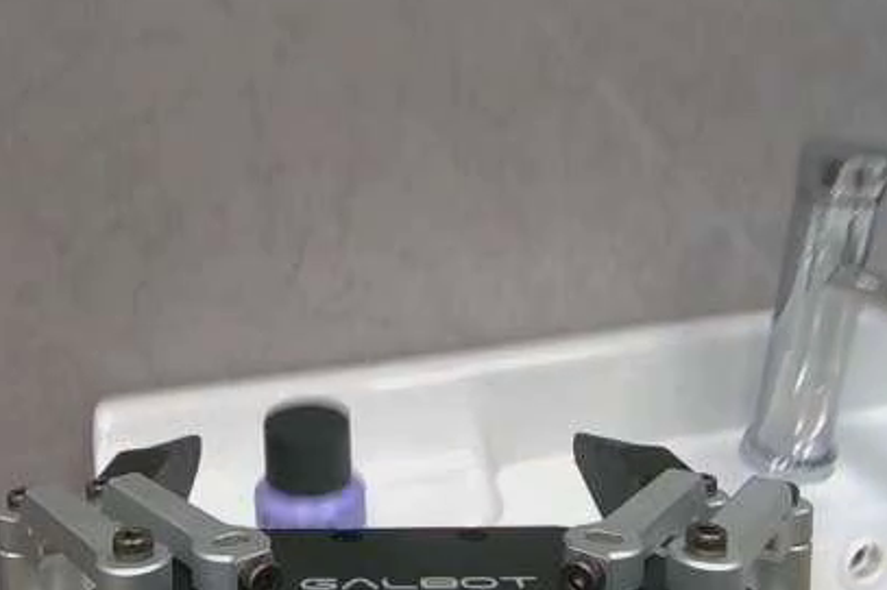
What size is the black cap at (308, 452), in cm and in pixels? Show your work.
Physical size ≈ 3.5 cm
Edges: (308, 401), (308, 493)
Apparent size = 493 − 401 = 92 px
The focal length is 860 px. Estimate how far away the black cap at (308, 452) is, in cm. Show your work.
Distance = focal length × physical size / apparent size = 860 × 3.5 / 92 = 32.7 cm
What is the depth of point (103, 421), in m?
0.462
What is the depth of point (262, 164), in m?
0.462
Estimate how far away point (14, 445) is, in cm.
48.1
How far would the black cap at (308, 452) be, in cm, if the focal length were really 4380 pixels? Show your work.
Distance = focal length × physical size / apparent size = 4380 × 3.5 / 92 = 166.6 cm
